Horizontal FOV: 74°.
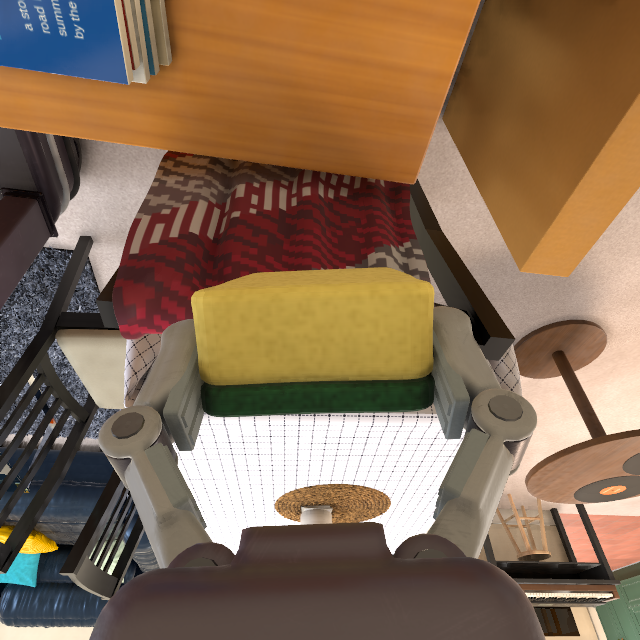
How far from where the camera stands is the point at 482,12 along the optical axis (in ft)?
3.390

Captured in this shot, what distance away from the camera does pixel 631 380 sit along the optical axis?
228.9cm

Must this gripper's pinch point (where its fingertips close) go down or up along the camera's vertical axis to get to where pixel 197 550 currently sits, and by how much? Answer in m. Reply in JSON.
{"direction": "down", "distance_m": 0.031}

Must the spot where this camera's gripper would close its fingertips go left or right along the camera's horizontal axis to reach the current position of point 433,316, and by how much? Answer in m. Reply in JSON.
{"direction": "right", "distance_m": 0.032}

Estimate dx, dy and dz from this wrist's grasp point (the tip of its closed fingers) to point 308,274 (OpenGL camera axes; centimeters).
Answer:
(-0.3, 2.4, -3.5)

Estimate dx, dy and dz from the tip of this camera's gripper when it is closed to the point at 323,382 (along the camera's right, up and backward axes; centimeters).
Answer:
(0.2, -0.9, 1.6)

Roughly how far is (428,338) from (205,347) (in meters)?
0.054

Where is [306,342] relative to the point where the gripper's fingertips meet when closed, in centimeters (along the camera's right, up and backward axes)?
(-0.2, 0.1, 1.9)

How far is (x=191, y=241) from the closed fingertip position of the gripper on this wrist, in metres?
0.359

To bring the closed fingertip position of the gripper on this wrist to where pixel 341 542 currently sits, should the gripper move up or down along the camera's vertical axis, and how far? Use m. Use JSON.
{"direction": "down", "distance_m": 0.025}

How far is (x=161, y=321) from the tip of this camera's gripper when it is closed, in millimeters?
316

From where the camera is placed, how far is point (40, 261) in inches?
62.22

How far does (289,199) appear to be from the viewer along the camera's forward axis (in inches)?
21.07

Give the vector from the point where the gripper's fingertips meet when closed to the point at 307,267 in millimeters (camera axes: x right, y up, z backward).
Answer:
(-12, 62, -318)

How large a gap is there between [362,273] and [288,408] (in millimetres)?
62

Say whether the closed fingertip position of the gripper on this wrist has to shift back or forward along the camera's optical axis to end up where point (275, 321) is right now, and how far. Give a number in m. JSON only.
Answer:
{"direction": "back", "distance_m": 0.020}

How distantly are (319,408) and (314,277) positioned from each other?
46mm

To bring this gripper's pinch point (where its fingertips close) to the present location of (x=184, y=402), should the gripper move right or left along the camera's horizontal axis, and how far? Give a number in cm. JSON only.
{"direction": "left", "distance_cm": 3.0}

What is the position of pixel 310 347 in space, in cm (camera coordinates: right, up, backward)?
(-0.2, -0.7, -10.1)

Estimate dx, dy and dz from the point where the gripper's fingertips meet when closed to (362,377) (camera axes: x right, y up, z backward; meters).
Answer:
(0.011, -0.007, 0.018)
